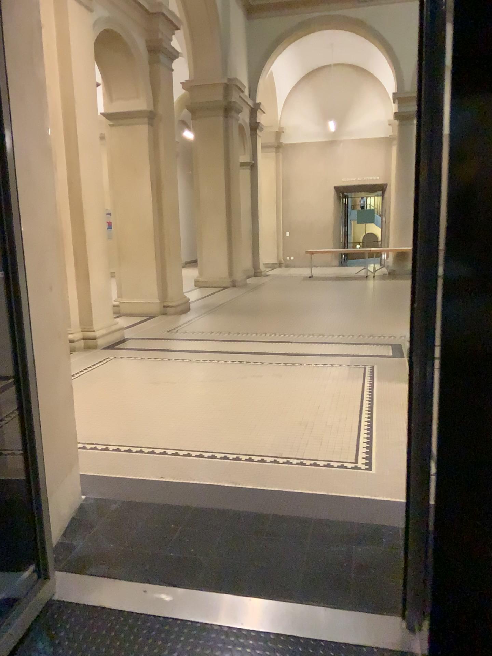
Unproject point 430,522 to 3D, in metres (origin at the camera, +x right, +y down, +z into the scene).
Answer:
(0.48, 0.52, 1.43)

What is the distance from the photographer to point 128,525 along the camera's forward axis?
102 inches

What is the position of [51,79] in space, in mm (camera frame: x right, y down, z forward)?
(-929, -1170, 2578)

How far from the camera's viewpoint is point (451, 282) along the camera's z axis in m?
1.32

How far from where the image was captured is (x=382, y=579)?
212cm

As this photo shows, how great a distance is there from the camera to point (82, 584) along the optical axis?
2145mm

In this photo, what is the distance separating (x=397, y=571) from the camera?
214 centimetres

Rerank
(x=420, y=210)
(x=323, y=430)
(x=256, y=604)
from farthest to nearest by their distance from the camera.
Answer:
(x=323, y=430)
(x=256, y=604)
(x=420, y=210)

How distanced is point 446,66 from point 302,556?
1.90 meters

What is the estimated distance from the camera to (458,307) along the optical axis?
1.31 m

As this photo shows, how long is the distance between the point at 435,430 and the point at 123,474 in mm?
2182

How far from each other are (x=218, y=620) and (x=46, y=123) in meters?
2.20

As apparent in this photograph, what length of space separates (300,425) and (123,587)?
6.31 feet

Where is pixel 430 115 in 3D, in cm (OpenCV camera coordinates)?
(53, -61, 158)

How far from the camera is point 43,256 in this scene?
2.36m

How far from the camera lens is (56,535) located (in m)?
2.47

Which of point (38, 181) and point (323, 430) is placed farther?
point (323, 430)

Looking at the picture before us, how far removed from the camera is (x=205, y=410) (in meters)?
4.19

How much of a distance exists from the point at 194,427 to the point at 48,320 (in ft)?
5.38

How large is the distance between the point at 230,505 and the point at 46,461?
3.05 feet

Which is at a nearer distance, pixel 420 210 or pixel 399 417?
pixel 420 210

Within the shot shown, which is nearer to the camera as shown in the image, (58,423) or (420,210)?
(420,210)

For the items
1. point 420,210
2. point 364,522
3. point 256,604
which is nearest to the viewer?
point 420,210
